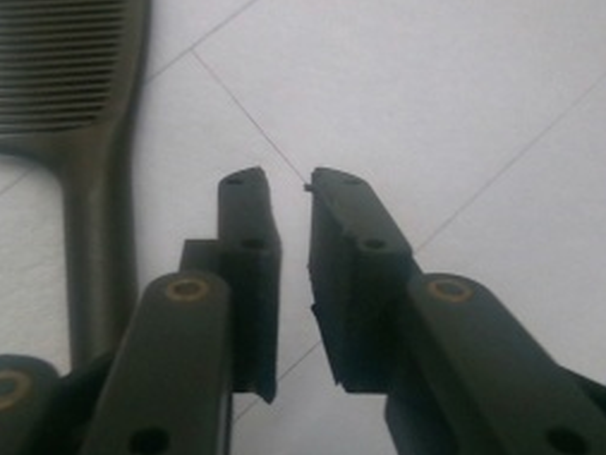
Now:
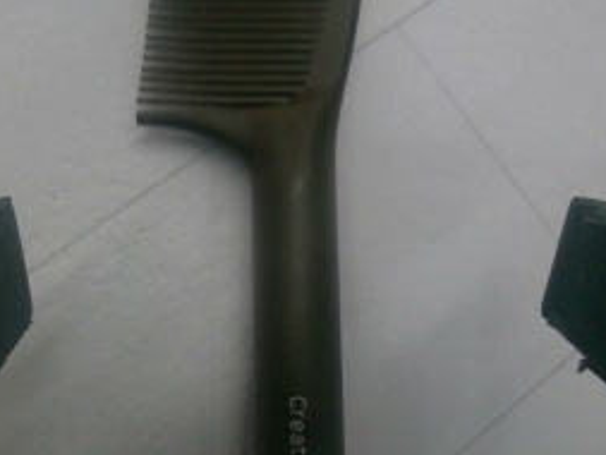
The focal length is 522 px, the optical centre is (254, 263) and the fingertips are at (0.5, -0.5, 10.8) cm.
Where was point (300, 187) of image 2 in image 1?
[96, 196]
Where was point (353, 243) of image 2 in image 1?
[158, 234]
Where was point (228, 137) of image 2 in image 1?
[41, 158]
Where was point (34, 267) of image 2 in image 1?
out of view
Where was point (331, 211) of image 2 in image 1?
[126, 212]
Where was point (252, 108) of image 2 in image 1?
[61, 132]
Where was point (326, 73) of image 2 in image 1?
[120, 98]
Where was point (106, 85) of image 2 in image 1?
out of view
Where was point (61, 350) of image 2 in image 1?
out of view
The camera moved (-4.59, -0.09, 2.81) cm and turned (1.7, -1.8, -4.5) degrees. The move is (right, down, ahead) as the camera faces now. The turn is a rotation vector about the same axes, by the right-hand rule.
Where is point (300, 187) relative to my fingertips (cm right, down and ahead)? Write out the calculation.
In image 1: (96, 196)
Lens distortion: small
Corrected for the turn = (96, 196) rotated by (-1.7, 1.8, 4.5) degrees = (119, 201)
Disparity in x = 119 - 300 = -181 px
Pixels from centre = 119 - 254 = -135 px
Depth = (focal length * move right - pixels from centre * move ahead) / disparity = (522 * (-4.59) - (-135) * 2.81) / (-181) = (-2395.98 - (-379.35)) / (-181) = -2016.63 / (-181) = 11.1 cm
Right of the camera = (x - centre x) * depth / focal length = (300 - 254) * 11.1 / 522 = 1.0 cm
Down from the camera = (y - centre y) * depth / focal length = (187 - 263) * 11.1 / 522 = -1.6 cm
Offset = (right, down, depth) - fingertips = (1.0, -1.6, 11.1) - (0.5, -0.5, 10.8) = (0.5, -1.1, 0.3) cm
If I closed now, would that point be between the fingertips? maybe
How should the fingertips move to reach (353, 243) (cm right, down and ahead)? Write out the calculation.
In image 1: (158, 234)
Lens distortion: small
Corrected for the turn = (158, 234) rotated by (-1.7, 1.8, 4.5) degrees = (177, 243)
Disparity in x = 177 - 353 = -176 px
Pixels from centre = 177 - 254 = -77 px
Depth = (focal length * move right - pixels from centre * move ahead) / disparity = (522 * (-4.59) - (-77) * 2.81) / (-176) = (-2395.98 - (-216.37)) / (-176) = -2179.61 / (-176) = 12.4 cm
Right of the camera = (x - centre x) * depth / focal length = (353 - 254) * 12.4 / 522 = 2.4 cm
Down from the camera = (y - centre y) * depth / focal length = (243 - 263) * 12.4 / 522 = -0.5 cm
Offset = (right, down, depth) - fingertips = (2.4, -0.5, 12.4) - (0.5, -0.5, 10.8) = (1.9, 0.0, 1.6) cm
If I closed now, would that point be between the fingertips? no
